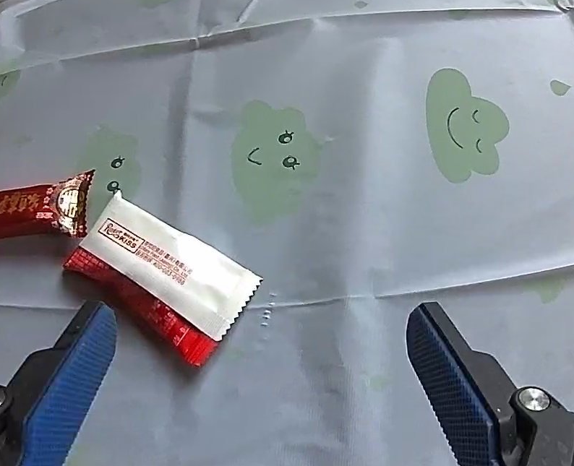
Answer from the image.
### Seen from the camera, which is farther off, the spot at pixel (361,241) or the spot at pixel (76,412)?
the spot at pixel (361,241)

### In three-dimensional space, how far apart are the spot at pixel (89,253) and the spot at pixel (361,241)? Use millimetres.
121 mm

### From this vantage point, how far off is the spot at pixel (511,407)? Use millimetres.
74 mm

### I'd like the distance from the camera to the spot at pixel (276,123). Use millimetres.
220 mm

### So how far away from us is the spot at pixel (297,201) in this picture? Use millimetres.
201 mm

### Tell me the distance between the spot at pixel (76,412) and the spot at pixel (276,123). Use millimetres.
170 mm

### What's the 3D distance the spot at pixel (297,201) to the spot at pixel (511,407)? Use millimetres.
142 mm

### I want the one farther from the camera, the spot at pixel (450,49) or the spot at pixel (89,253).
the spot at pixel (450,49)

